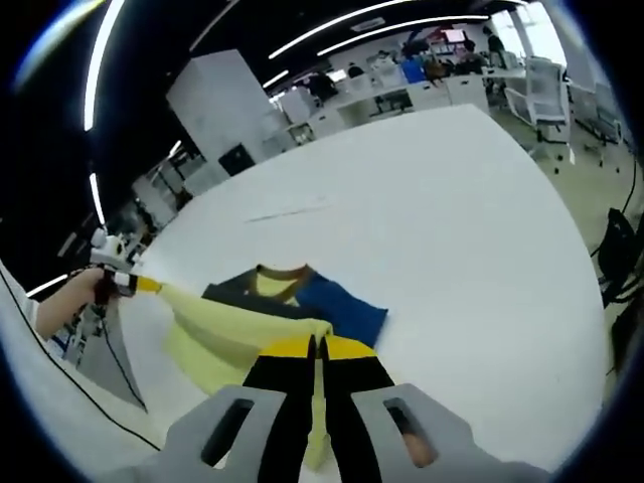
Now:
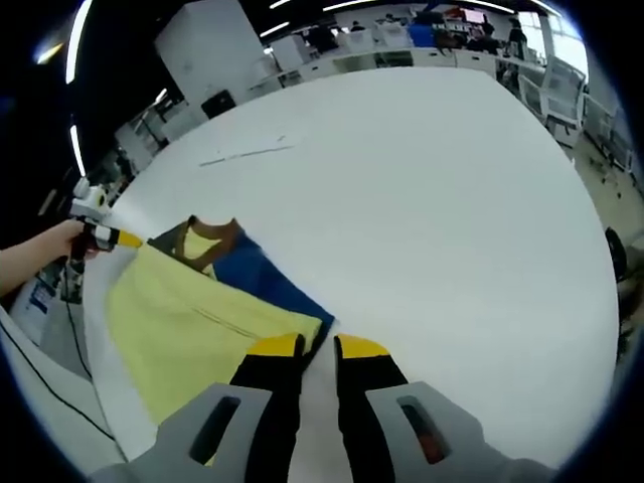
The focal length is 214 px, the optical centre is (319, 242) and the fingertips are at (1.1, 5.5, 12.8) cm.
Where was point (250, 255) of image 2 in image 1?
[327, 287]
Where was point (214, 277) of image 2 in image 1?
[298, 306]
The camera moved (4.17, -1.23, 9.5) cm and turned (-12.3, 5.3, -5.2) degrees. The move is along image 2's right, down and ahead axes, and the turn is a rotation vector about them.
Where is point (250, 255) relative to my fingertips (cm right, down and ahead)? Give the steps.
In image 1: (327, 287)
Lens distortion: small
Corrected for the turn = (327, 287) rotated by (12.3, -5.3, 5.2) degrees = (305, 240)
Disparity in x = 305 - 250 = 55 px
Pixels from centre = 305 - 319 = -14 px
Depth = (focal length * move right - pixels from centre * move ahead) / disparity = (214 * 4.17 - (-14) * 9.5) / 55 = (892.38 - (-133)) / 55 = 1025.38 / 55 = 18.6 cm
Right of the camera ≈ -6.2 cm
Down from the camera ≈ 1.2 cm
Offset = (right, down, depth) - fingertips = (-6.2, 1.2, 18.6) - (1.1, 5.5, 12.8) = (-7.3, -4.3, 5.8) cm
Between the fingers? no
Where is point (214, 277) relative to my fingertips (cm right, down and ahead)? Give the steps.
In image 1: (298, 306)
Lens distortion: too large to triangulate
Estimated depth ≈ 18.1 cm
Right of the camera ≈ -9.7 cm
Down from the camera ≈ 3.3 cm
Offset = (right, down, depth) - fingertips = (-9.7, 3.3, 18.1) - (1.1, 5.5, 12.8) = (-10.8, -2.2, 5.3) cm
Between the fingers? no
